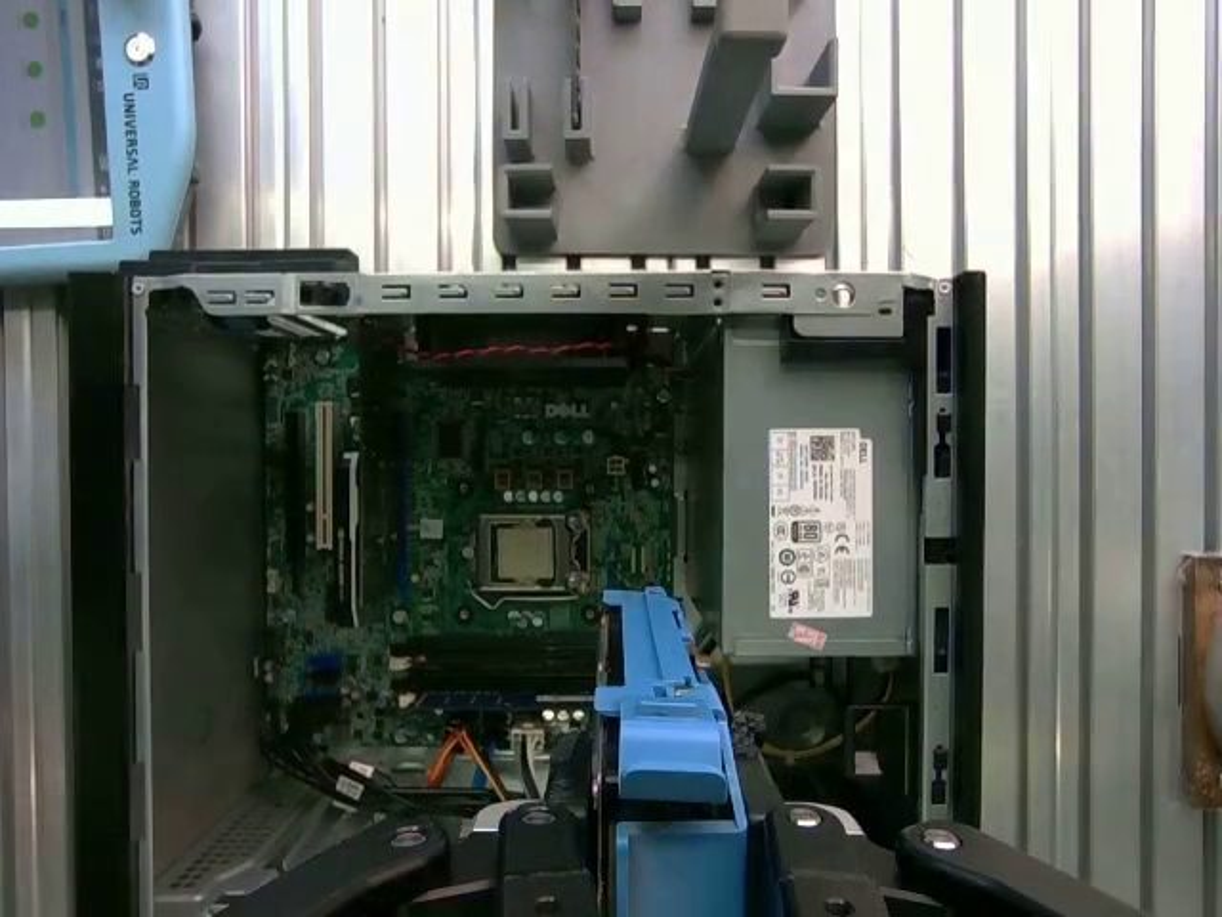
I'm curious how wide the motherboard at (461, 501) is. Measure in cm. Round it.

Somewhere near 24 centimetres.

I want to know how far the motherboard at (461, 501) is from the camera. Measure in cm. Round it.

About 45 centimetres from the camera.

